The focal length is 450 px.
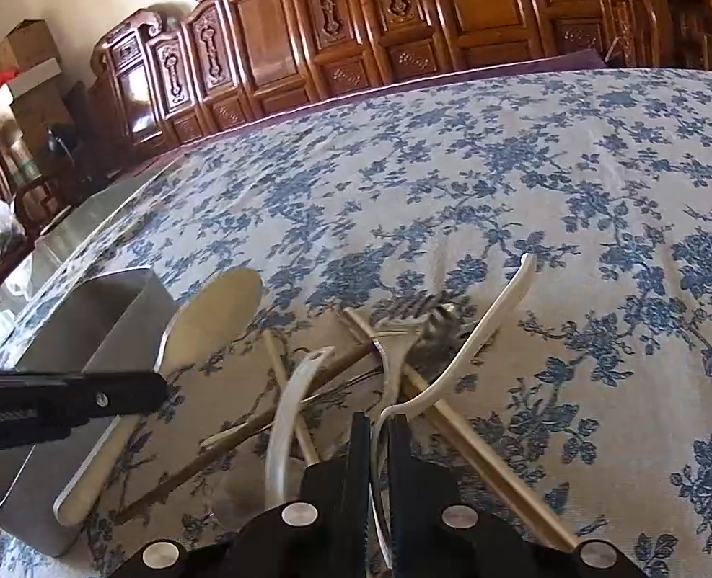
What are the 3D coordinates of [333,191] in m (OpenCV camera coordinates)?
(-0.021, -0.092, 0.412)

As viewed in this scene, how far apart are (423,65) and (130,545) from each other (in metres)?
1.290

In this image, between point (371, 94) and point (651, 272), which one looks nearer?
point (651, 272)

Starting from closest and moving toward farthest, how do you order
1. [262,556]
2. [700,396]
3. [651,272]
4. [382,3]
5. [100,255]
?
1. [262,556]
2. [700,396]
3. [651,272]
4. [100,255]
5. [382,3]

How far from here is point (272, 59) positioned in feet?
4.348

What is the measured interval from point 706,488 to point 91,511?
1.007ft

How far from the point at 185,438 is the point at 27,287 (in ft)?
2.082

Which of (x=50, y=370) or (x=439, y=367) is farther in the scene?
(x=50, y=370)

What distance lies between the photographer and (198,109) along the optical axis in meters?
1.524

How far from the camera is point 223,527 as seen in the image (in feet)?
0.577

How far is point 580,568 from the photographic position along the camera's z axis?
0.057m

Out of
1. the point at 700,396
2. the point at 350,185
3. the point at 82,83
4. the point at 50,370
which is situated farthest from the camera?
the point at 82,83

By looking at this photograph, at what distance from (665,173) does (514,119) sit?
189 mm

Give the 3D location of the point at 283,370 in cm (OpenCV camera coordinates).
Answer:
(-4.0, 4.5, 24.2)

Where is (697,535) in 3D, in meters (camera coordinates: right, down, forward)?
(0.120, 0.085, 0.103)

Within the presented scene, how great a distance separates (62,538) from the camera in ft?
0.597

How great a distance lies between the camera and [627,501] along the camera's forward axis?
126mm

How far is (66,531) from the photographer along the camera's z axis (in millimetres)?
185

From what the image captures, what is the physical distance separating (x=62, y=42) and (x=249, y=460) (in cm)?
237.6

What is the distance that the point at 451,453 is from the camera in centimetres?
17.0

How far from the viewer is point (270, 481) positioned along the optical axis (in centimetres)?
16.4

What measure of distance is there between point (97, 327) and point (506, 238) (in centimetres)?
33.6

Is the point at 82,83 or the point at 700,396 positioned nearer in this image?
the point at 700,396
